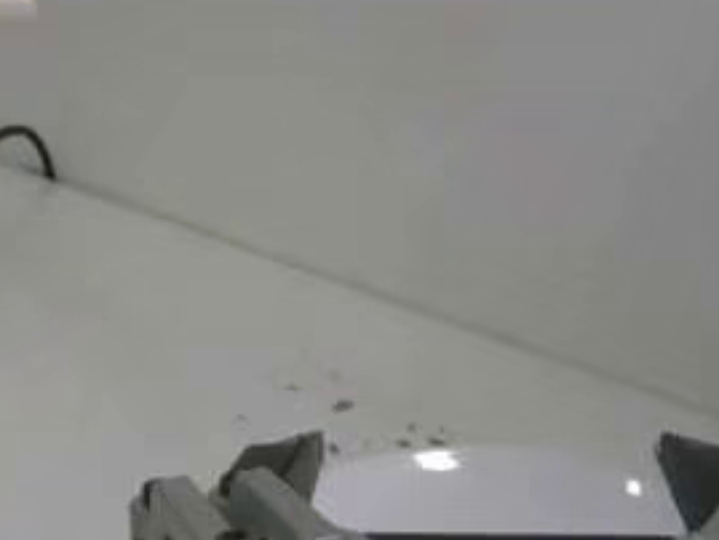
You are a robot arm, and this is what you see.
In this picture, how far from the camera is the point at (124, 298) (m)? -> Estimated at 0.523 m.
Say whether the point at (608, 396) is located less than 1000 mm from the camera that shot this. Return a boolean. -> true
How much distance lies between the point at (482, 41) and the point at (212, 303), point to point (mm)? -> About 230 mm, straight-line.
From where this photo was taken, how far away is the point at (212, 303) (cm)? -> The camera is 54.5 cm from the point at (212, 303).
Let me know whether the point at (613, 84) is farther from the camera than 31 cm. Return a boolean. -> true
